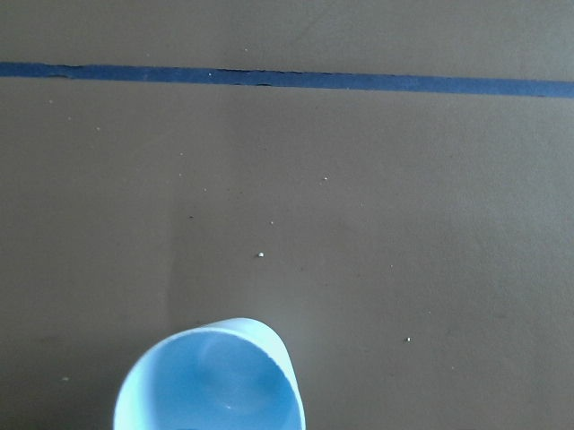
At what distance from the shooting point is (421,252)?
0.803 feet

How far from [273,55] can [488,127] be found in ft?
0.45

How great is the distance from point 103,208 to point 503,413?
0.27m

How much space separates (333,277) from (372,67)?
0.425ft

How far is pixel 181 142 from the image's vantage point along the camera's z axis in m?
0.26

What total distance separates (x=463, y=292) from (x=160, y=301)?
17.9 cm

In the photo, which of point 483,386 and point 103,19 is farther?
point 103,19

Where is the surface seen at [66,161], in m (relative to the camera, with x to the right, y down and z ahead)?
(-0.137, -0.032, 0.257)

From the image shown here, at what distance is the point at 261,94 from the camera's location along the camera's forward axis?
255 millimetres

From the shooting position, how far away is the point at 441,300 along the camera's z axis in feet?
0.80

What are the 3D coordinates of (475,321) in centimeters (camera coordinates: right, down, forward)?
(10.9, 6.3, 24.1)

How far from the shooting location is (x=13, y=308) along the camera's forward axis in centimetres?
25.2

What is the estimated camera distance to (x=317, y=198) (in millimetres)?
249

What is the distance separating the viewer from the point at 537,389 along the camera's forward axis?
0.777ft

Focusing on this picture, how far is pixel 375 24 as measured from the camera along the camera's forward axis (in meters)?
0.25

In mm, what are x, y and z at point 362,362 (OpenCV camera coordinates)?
(43, 87, 242)

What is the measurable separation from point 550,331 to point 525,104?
0.13m

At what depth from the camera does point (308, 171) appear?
0.25 meters

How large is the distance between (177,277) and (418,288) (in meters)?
0.14

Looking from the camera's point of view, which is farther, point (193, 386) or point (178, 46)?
point (178, 46)
